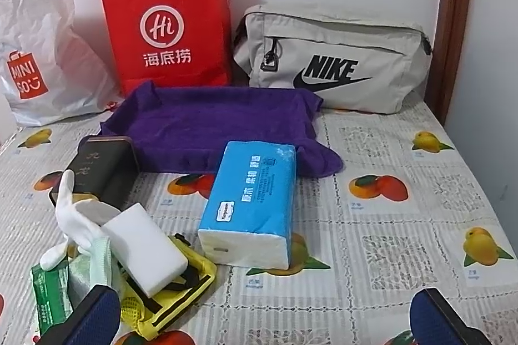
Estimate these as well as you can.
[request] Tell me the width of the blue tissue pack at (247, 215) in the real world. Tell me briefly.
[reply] Roughly 8.8 cm.
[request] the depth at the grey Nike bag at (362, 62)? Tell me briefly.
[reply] Somewhere near 56.3 cm.
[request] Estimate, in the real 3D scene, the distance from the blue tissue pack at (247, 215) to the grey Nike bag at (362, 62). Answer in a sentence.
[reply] They're about 38.8 cm apart.
